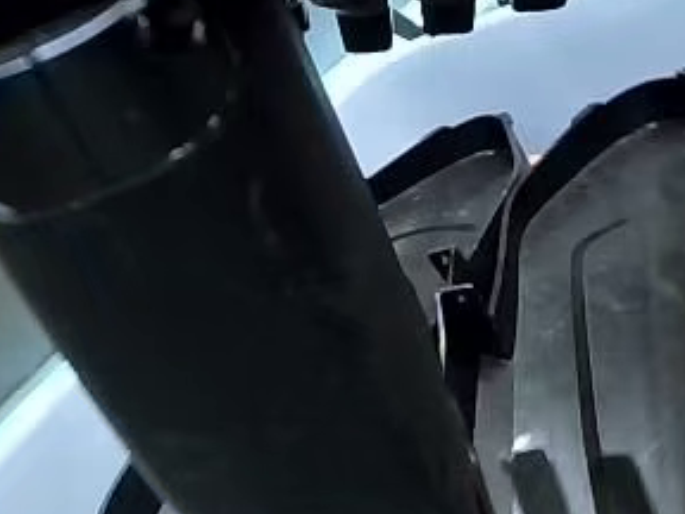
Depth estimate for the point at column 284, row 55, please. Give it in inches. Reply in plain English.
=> The camera sees the point at column 284, row 55 at a depth of 2.4 inches.
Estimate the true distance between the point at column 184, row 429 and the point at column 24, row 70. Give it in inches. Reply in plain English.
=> From the point at column 184, row 429 to the point at column 24, row 70 it is 1.4 inches.
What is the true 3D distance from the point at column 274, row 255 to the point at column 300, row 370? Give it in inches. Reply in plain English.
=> From the point at column 274, row 255 to the point at column 300, row 370 it is 0.5 inches.
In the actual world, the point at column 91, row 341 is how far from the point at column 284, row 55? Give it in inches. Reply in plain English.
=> The real-world distance between the point at column 91, row 341 and the point at column 284, row 55 is approximately 1.2 inches.
